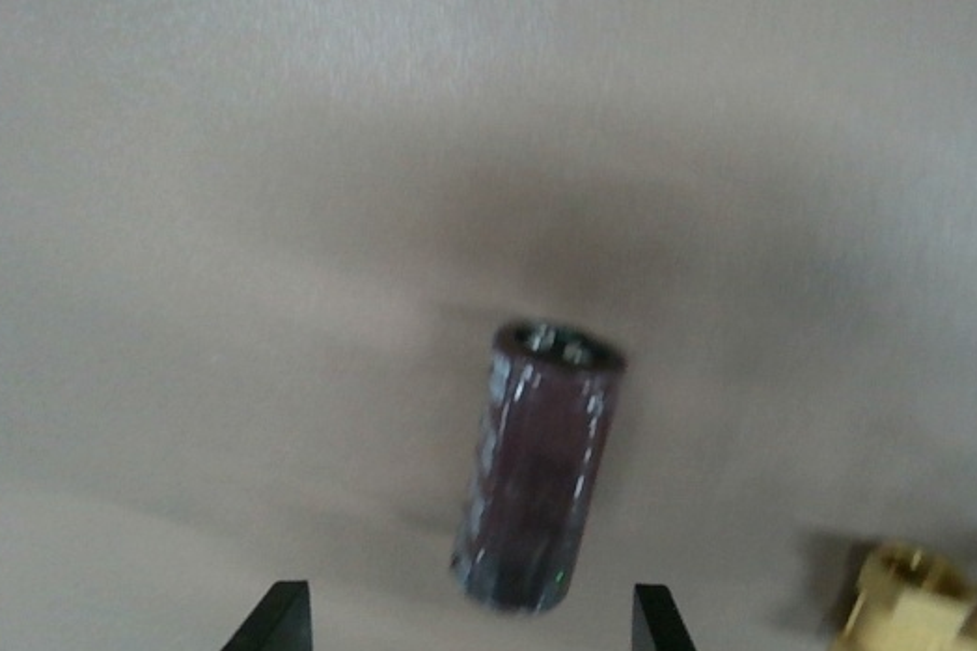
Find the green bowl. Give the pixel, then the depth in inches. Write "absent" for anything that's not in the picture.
absent
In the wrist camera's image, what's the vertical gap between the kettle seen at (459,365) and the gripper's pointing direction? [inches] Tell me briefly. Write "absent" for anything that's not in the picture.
absent
Give the pixel coordinates of the cylindrical capacitor. Write "absent" for anything that's not in the picture.
(537,465)
